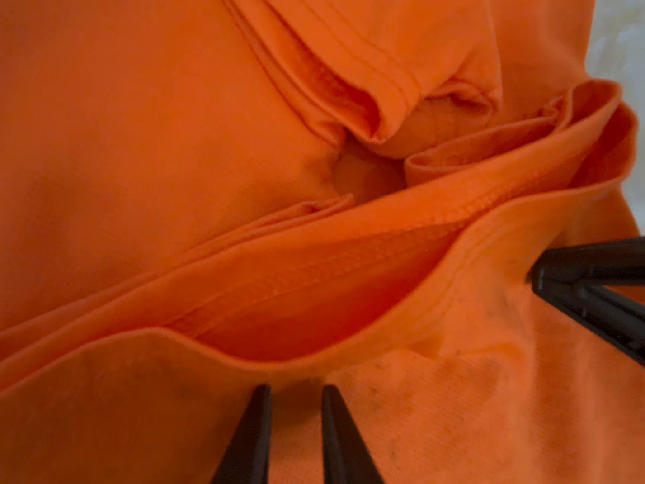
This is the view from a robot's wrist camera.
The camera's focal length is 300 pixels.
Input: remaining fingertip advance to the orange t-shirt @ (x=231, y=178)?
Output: 25 millimeters
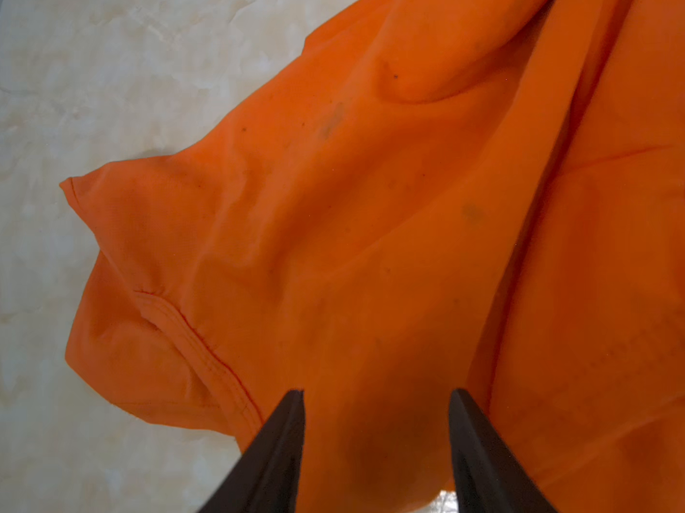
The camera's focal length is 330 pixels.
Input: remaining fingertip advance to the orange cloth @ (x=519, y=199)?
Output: 38 millimeters
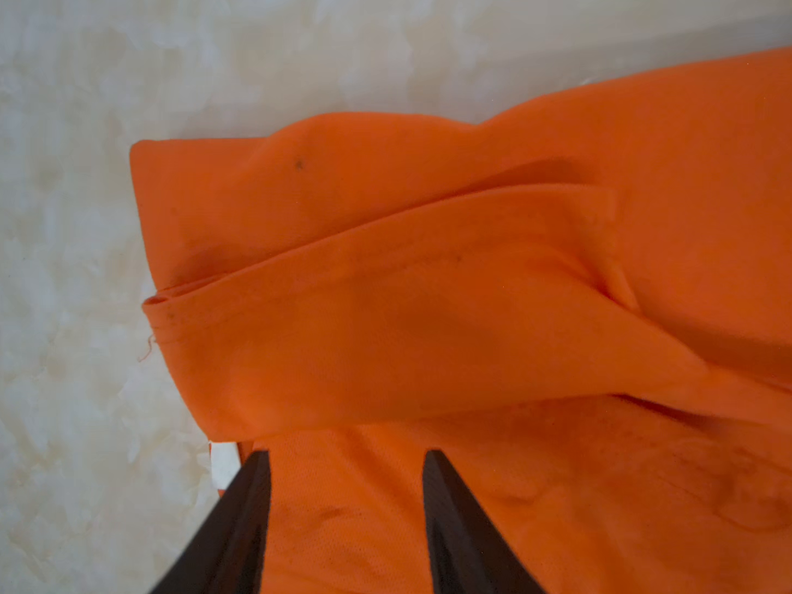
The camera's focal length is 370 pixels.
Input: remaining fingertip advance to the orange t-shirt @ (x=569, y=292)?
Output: 22 millimeters
